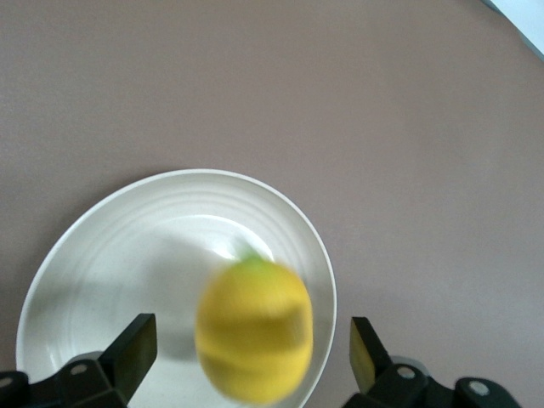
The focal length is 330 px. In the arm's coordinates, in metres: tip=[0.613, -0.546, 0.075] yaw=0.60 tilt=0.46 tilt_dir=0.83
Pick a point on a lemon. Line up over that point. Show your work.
Lemon: at (252, 330)
Going straight down, the gripper lands at: (249, 328)
Gap right in the image ≈ 0.002 m
Gap up in the image ≈ -0.001 m
Image right, in the arm's axes = (cos(yaw), sin(yaw)) = (cos(0.60), sin(0.60)) = (0.825, 0.565)
Image up, in the arm's axes = (-sin(yaw), cos(yaw)) = (-0.565, 0.825)
Move = gap right × image right + gap up × image up = 0.002 × (0.825, 0.565) + (-0.001) × (-0.565, 0.825) = (0.002, 0.000) m
Goal = tip + move = (0.613, -0.546) + (0.002, 0.000) = (0.615, -0.546) m
Length of the move = √(0.002² + 0.000²) = 0.002 m
Lined up to begin with (within 0.02 m)? 0.002 < 0.02, so yes
